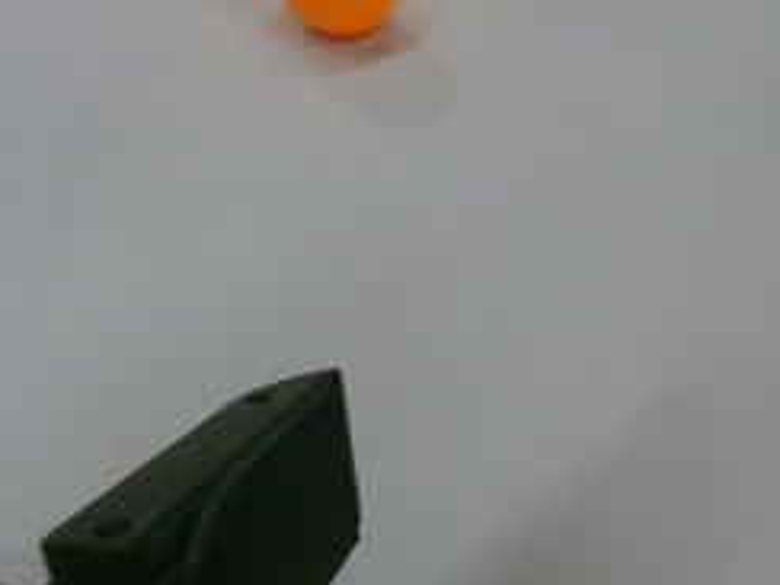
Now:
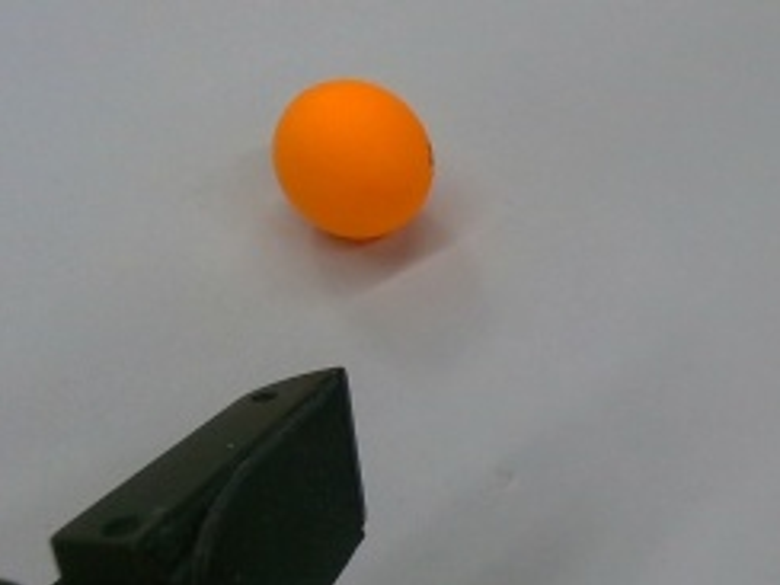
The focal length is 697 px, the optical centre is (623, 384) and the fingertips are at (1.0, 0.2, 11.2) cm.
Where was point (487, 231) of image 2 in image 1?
[451, 37]
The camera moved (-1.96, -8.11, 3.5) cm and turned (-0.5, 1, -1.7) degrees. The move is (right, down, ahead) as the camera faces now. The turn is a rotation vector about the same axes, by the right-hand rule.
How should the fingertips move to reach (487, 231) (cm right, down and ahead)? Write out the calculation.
Match in image 1: (451, 37)
Lens distortion: small
With the camera's turn undone = (451, 37) rotated by (0.5, -1, 1.7) degrees = (448, 23)
Shift in y = 23 - 231 = -208 px
Pixels from centre = 23 - 384 = -361 px
Depth = (focal length * move down - pixels from centre * move ahead) / shift = (697 * (-8.11) - (-361) * 3.5) / (-208) = (-5652.67 - (-1263.5)) / (-208) = -4389.17 / (-208) = 21.1 cm
Right of the camera = (x - centre x) * depth / focal length = (487 - 623) * 21.1 / 697 = -4.1 cm
Down from the camera = (y - centre y) * depth / focal length = (231 - 384) * 21.1 / 697 = -4.6 cm
Offset = (right, down, depth) - fingertips = (-4.1, -4.6, 21.1) - (1.0, 0.2, 11.2) = (-5.1, -4.8, 9.9) cm
Would the fingertips close on that exact spot? no
